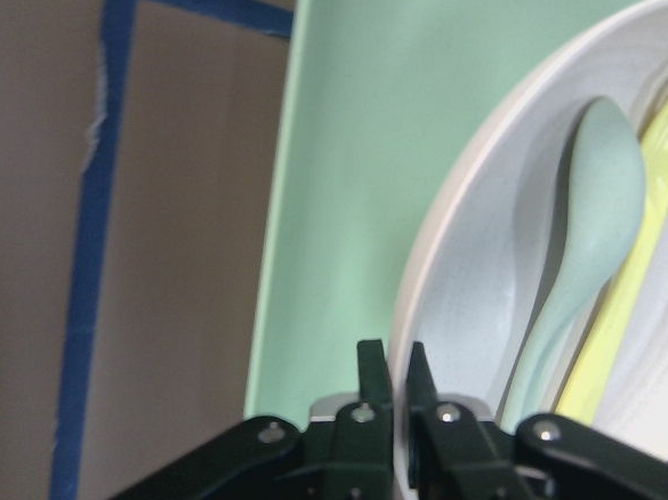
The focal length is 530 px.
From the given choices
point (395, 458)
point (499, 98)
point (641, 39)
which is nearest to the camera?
point (395, 458)

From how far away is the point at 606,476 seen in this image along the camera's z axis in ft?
0.297

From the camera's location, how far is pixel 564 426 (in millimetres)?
105

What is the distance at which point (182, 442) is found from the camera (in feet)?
0.729

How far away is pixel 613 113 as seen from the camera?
0.166m

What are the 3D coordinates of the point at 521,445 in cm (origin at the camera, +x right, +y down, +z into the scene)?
(3.8, 3.9, 10.6)

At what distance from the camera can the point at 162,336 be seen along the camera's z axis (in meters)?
0.207

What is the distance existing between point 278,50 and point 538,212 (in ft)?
0.357

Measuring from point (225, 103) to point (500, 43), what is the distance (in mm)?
126

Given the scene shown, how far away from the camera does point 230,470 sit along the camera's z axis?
9.6cm

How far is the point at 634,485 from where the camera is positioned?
88mm

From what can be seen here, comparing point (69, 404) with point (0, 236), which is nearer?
point (0, 236)

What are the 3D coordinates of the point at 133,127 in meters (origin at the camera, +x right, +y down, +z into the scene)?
(-0.068, -0.041, 0.183)

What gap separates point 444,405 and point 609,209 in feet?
0.327

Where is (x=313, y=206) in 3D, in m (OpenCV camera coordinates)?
(-0.008, -0.018, 0.219)

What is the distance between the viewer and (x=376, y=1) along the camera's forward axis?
0.207 meters

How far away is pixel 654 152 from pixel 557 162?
44mm

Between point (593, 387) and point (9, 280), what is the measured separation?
213 millimetres

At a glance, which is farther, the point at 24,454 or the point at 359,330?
the point at 359,330

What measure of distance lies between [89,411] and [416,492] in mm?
132

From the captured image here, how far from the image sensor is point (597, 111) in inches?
6.46

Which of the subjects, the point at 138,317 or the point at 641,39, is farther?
the point at 138,317

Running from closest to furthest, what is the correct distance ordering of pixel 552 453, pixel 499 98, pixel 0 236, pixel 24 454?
1. pixel 552 453
2. pixel 0 236
3. pixel 24 454
4. pixel 499 98
